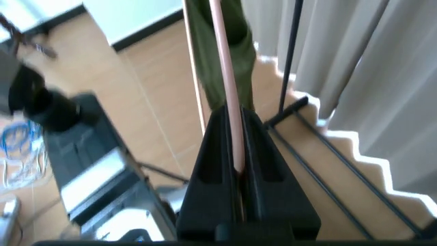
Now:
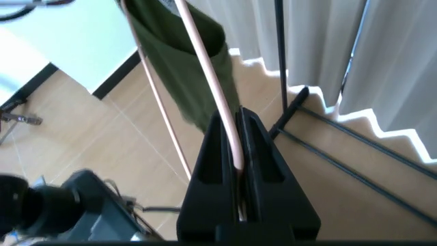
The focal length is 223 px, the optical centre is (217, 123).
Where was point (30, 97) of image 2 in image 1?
[52, 30]
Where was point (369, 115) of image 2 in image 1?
[354, 137]
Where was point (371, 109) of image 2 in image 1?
[356, 133]
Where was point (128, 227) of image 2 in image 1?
[112, 142]
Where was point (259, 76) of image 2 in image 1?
[270, 73]
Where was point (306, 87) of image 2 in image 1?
[306, 95]
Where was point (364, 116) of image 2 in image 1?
[349, 138]
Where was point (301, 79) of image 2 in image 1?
[305, 87]
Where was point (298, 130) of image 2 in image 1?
[286, 133]
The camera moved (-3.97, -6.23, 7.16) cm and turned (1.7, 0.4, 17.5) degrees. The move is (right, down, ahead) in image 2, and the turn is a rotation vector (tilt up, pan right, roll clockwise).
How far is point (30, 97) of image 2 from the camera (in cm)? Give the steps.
Match in image 1: (52, 30)
Lens distortion: small
Without the rotation = (52, 30) rotated by (-1.7, -0.4, -17.5) degrees = (32, 91)
Parallax in y = 91 − 97 = -6 px, too small to triangulate
Depth ≈ 200.9 cm
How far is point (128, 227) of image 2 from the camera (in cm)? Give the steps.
Match in image 1: (112, 142)
Lens distortion: small
Without the rotation = (112, 142) rotated by (-1.7, -0.4, -17.5) degrees = (121, 180)
Parallax in y = 180 − 227 = -47 px
Pixels from centre = 180 − 123 = 57 px
Depth = (focal length × move down − pixels from centre × move ahead) ÷ parallax = (223 × (-6.23) − 57 × 7.16) ÷ (-47) = (-1389.29 − 408.12) ÷ (-47) = -1797.41 ÷ (-47) = 38.2 cm
